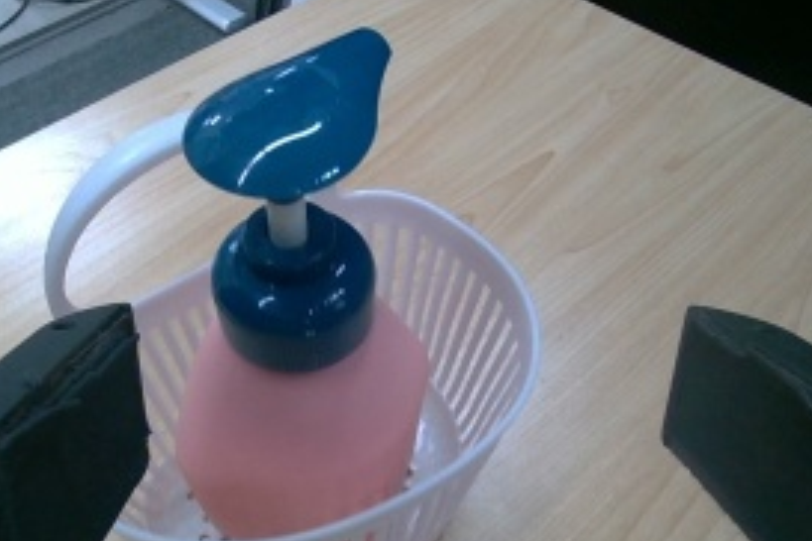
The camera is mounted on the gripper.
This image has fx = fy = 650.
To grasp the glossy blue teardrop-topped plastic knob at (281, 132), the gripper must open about 3.7 centimetres.
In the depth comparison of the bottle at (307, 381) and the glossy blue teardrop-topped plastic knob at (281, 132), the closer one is the glossy blue teardrop-topped plastic knob.
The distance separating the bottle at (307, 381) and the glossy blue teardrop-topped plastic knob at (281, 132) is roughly 6.0 centimetres.
